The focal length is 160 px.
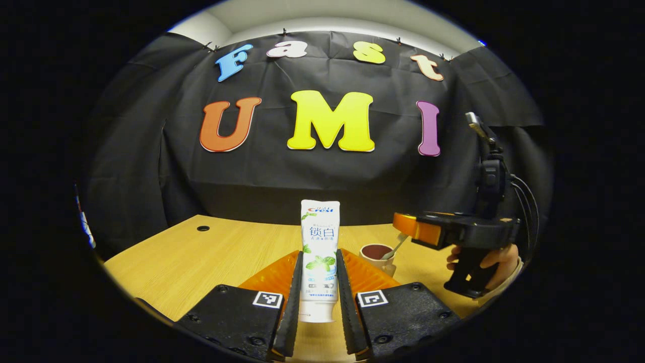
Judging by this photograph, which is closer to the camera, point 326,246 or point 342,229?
point 326,246

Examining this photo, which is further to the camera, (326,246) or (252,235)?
(252,235)

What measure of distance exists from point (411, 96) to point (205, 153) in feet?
3.298

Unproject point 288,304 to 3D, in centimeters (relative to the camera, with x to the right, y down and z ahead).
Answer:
(-1.6, 7.1, 6.1)

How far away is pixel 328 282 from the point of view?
0.106 m

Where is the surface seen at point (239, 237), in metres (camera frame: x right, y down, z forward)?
(-0.275, 0.204, 0.477)

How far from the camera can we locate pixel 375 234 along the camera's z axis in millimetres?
555

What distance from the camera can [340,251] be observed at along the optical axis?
0.133m

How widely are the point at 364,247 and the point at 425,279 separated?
199mm

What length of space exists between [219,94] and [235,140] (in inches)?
12.38

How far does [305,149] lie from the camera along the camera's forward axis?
1.977 feet

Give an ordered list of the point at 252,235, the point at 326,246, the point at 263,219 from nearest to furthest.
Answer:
1. the point at 326,246
2. the point at 252,235
3. the point at 263,219

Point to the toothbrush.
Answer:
[401, 239]

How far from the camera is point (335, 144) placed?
607mm

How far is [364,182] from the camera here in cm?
62.2

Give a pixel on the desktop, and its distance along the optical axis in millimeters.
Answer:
(211, 257), 322 millimeters

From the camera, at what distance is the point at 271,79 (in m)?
0.562

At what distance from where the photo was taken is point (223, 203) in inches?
23.36

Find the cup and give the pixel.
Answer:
(377, 256)

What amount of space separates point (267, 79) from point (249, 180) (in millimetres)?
526
